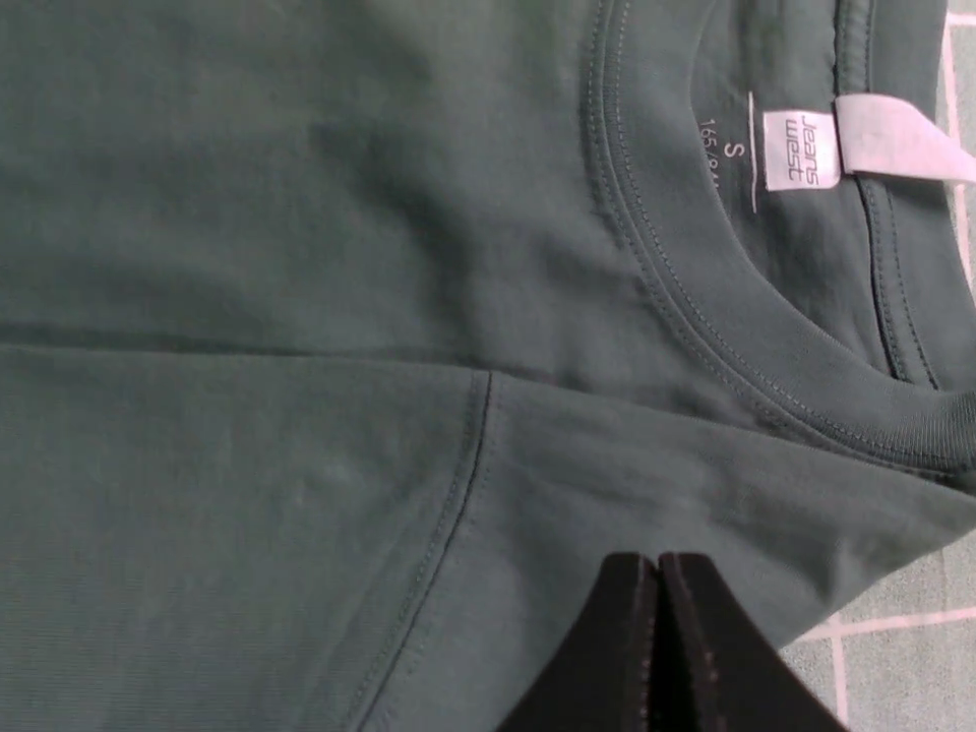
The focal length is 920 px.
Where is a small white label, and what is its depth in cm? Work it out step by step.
Pixel: (803, 166)
Edge pixels: (799, 110), (804, 188)
Size in the image = sqrt((804 - 799)**2 + (188 - 110)**2) = 78 px
Physical size ~ 2.0 cm
Distance = focal length * physical size / size in the image = 920 * 2.0 / 78 = 23.6 cm
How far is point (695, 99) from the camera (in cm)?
23.4
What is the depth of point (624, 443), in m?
0.221
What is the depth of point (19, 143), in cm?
19.5
